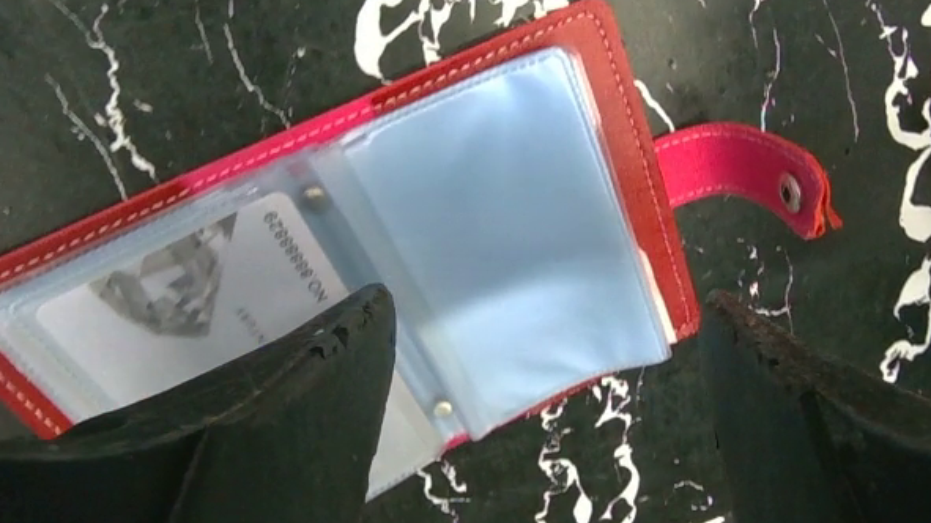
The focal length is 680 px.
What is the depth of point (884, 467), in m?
0.07
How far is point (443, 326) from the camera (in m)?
0.17
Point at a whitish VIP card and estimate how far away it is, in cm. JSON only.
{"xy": [211, 295], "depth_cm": 14.6}
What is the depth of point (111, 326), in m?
0.14
